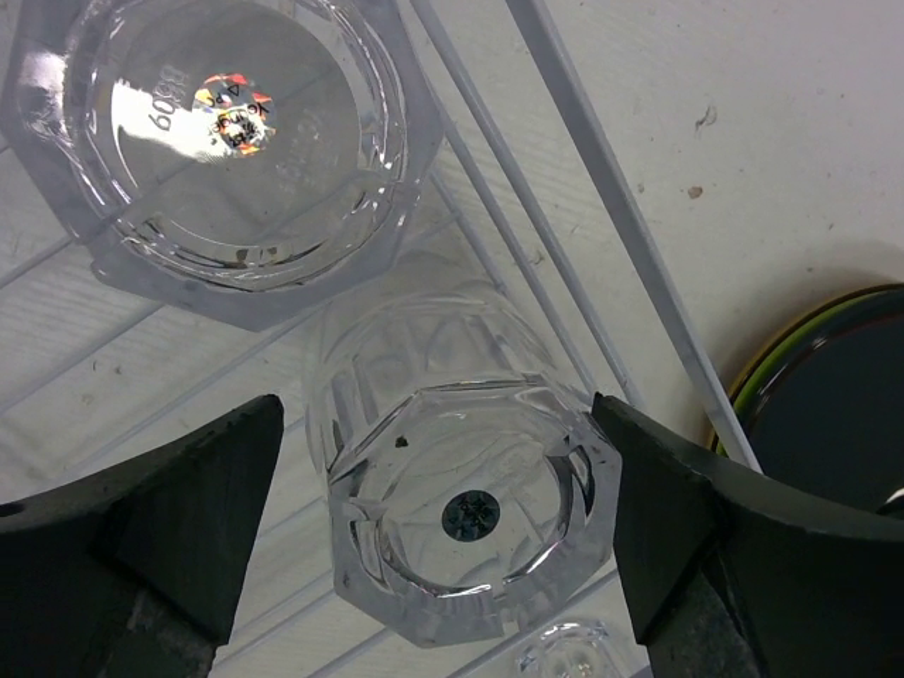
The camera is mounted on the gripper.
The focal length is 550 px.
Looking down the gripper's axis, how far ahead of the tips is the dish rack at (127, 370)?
4.6 cm
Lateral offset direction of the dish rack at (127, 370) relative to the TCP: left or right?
left
